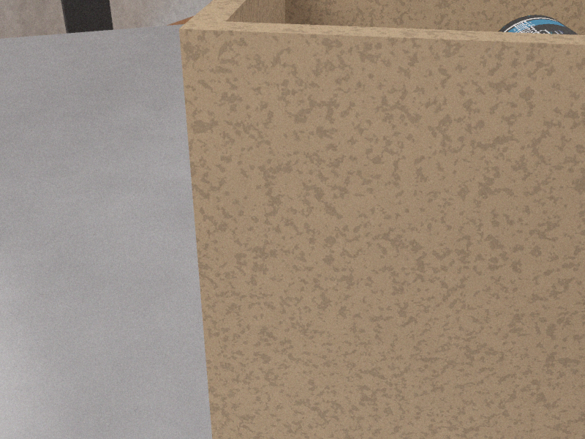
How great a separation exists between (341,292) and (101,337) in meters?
0.206

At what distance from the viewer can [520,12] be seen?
380 mm

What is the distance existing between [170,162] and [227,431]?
37.0 cm

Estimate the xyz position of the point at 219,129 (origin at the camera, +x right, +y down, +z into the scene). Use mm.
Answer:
(-28, -35, 240)

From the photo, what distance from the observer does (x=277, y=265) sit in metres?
0.269

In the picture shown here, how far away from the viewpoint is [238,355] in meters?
0.298

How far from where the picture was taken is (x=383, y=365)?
290 millimetres

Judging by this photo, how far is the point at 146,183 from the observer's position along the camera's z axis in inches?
23.63

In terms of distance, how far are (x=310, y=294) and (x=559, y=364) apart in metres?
0.116

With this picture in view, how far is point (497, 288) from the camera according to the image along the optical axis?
0.261 meters

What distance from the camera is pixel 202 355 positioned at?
0.394 meters

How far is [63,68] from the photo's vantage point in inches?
36.24

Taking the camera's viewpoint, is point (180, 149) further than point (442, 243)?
Yes

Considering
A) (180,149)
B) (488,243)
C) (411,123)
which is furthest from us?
(180,149)

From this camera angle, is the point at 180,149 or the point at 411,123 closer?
the point at 411,123

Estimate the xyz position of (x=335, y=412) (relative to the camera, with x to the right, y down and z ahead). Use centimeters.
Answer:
(2.1, 9.6, 30.9)

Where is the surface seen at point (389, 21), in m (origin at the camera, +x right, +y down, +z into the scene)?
(0.061, -0.125, 0.392)

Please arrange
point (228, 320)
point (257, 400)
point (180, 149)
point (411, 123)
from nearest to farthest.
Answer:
point (411, 123)
point (228, 320)
point (257, 400)
point (180, 149)

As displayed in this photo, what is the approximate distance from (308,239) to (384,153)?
0.050 m

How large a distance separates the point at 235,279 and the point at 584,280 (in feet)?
0.480

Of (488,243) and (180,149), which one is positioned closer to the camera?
(488,243)

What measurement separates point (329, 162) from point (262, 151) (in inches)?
1.04

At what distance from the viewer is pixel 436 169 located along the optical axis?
23.7 centimetres
